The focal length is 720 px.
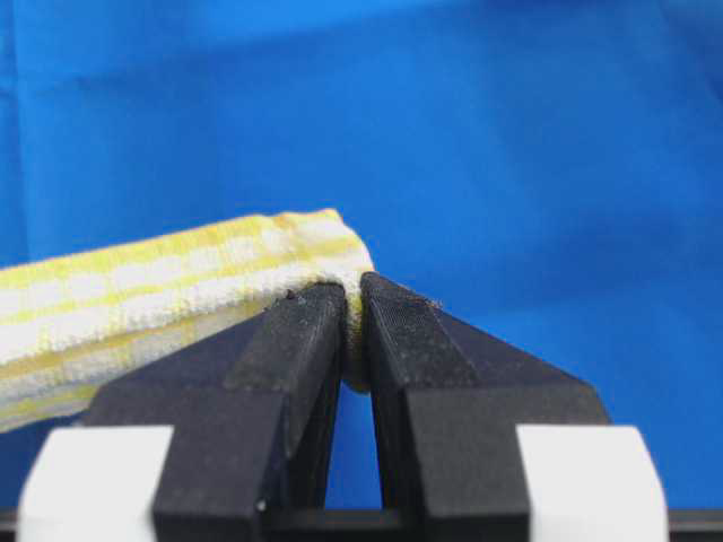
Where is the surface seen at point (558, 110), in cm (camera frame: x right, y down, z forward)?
(8.5, -6.4, 29.2)

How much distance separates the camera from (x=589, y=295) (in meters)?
0.251

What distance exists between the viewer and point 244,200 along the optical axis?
268 millimetres

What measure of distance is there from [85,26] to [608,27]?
226 mm

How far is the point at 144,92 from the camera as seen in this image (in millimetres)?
293

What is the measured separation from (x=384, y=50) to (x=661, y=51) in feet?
0.388

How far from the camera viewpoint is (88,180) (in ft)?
0.888

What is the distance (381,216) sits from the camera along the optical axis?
0.871 ft

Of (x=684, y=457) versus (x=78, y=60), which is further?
(x=78, y=60)

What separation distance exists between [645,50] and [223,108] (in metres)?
0.181

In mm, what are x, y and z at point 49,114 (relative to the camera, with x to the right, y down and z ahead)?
(-119, -61, 285)

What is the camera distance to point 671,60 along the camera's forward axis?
30.3 cm

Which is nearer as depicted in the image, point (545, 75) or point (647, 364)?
point (647, 364)

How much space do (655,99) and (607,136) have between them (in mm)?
30

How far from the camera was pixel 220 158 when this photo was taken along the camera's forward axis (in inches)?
10.91

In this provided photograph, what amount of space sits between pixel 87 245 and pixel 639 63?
0.772ft

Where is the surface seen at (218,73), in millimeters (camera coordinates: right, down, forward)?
(-54, -80, 298)

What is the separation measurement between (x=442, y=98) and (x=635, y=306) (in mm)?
112

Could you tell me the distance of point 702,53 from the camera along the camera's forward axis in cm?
30.2

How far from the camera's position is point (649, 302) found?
250 mm

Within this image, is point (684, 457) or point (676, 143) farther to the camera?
point (676, 143)
